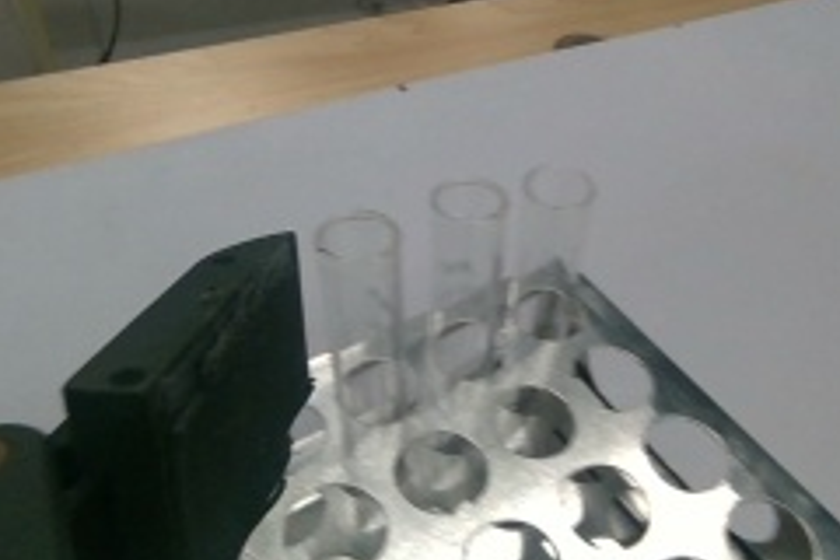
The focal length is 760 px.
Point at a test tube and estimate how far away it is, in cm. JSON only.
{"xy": [358, 257], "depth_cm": 13.8}
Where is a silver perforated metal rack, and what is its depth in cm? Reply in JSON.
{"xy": [551, 533], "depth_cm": 14.5}
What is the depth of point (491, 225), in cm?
14.9
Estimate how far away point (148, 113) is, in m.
0.37
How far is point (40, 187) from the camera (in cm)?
29.5
